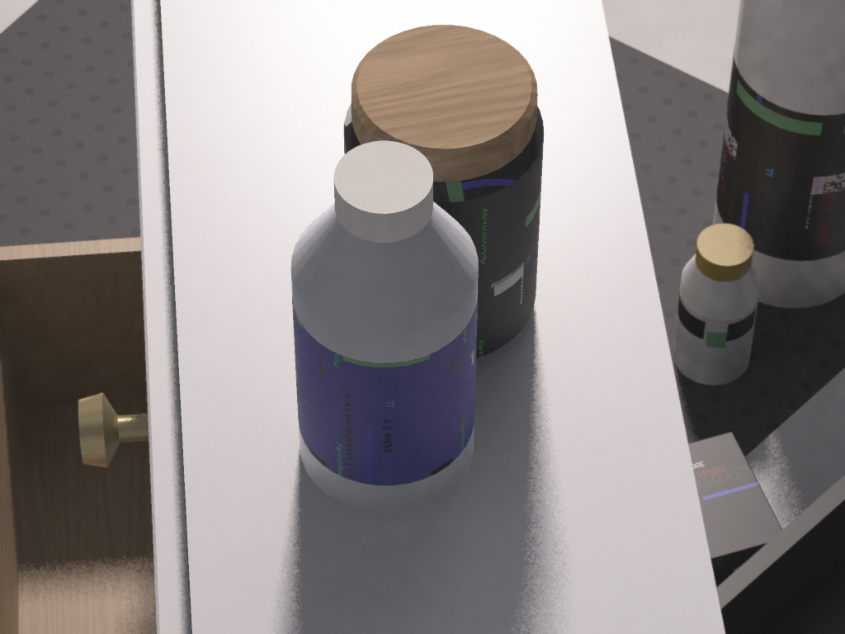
* **depth reading for the bottle at (717, 307):** 1.5 m.
* **depth reading for the surface at (743, 267):** 1.5 m.
* **depth reading for the surface at (520, 23):** 1.1 m.
* **depth reading for the surface at (804, 175):** 1.5 m.
